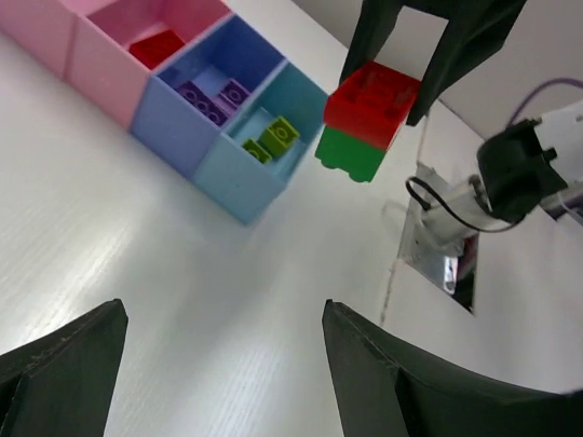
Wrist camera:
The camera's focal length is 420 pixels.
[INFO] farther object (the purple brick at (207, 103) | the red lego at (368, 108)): purple brick
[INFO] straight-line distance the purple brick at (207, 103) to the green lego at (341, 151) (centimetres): 28
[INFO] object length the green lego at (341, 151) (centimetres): 3
